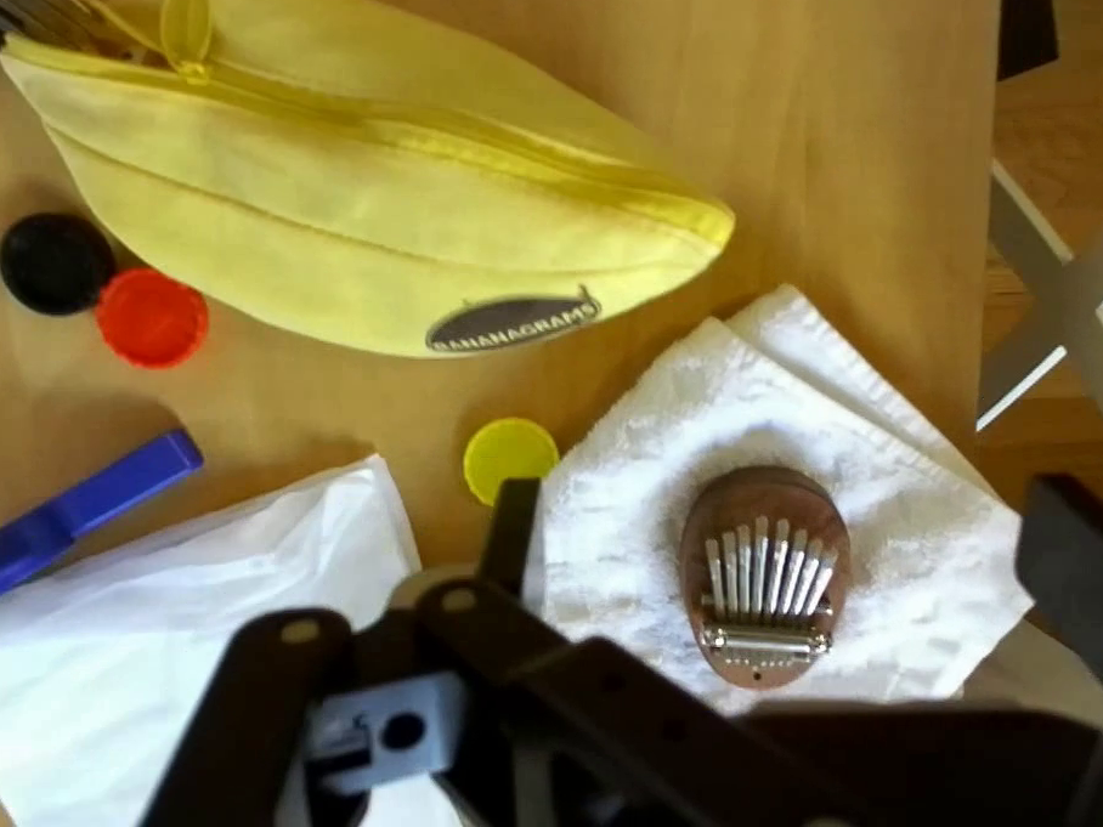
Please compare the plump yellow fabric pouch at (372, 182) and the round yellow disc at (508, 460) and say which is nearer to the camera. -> The plump yellow fabric pouch, by the look of it.
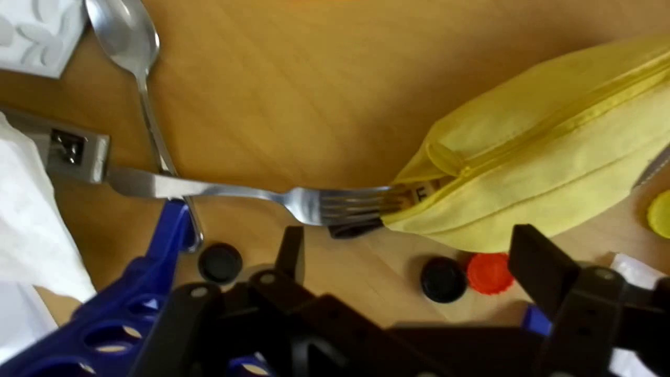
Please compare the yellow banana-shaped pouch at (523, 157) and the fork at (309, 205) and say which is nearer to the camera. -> The yellow banana-shaped pouch, by the look of it.
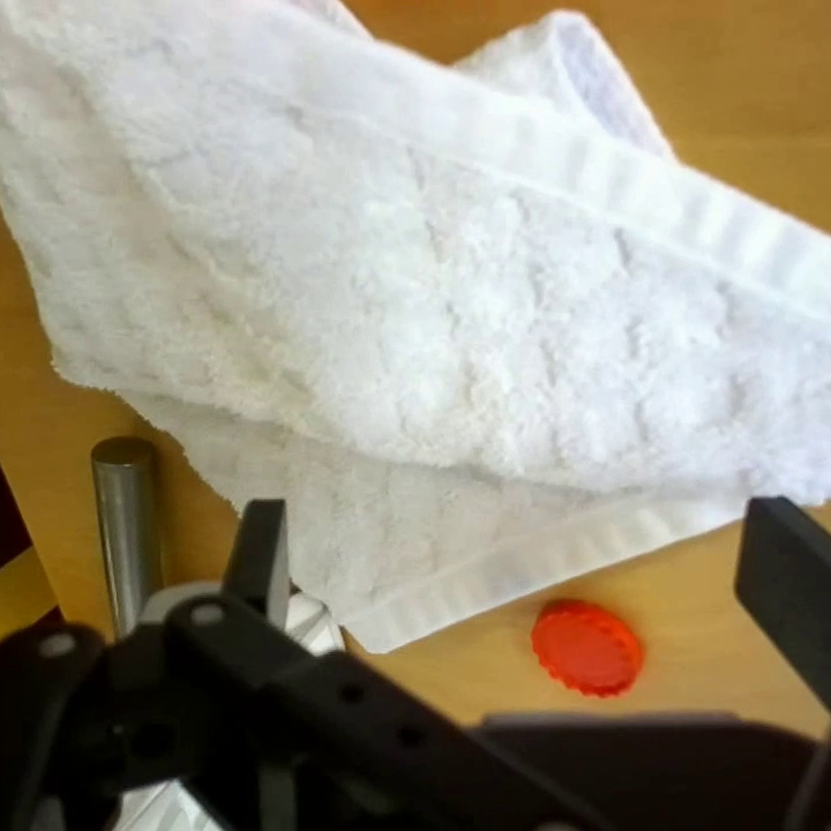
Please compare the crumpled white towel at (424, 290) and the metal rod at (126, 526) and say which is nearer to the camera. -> The crumpled white towel, by the look of it.
